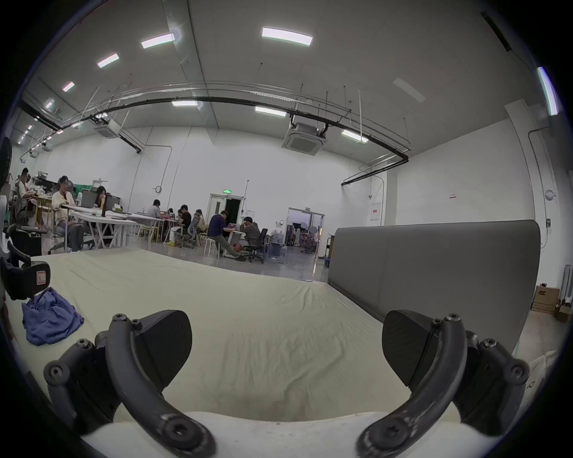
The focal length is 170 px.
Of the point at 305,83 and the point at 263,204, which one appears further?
the point at 263,204

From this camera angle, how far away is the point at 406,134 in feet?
15.40

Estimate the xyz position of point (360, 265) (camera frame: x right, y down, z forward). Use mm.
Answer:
(478, 232, 1007)

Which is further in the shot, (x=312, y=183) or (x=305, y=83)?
(x=312, y=183)

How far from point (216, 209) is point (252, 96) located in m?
4.67

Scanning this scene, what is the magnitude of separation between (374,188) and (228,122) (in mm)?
7639

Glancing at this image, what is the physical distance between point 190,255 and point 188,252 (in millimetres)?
462

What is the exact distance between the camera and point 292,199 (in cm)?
738.8

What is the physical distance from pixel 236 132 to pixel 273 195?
11.576 ft

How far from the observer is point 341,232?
1.38 metres

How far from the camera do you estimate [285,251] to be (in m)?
6.47

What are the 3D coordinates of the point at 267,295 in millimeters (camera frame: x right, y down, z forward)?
(-109, 390, 942)

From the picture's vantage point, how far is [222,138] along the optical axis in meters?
6.75

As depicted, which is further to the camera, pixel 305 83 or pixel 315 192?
pixel 315 192

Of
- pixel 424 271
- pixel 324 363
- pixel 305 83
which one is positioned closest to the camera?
pixel 324 363

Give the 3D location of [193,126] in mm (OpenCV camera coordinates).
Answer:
(-4447, -4939, 6376)

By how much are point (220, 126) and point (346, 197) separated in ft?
22.84

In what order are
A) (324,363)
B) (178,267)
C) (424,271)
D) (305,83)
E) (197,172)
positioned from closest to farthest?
(324,363), (424,271), (178,267), (305,83), (197,172)

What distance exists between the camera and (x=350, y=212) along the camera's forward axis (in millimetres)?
7855

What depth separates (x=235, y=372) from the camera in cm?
31.5

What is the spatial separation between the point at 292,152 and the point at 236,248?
5.32 m

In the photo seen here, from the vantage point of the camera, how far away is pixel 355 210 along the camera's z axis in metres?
7.90

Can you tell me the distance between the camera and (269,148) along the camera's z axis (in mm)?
7180
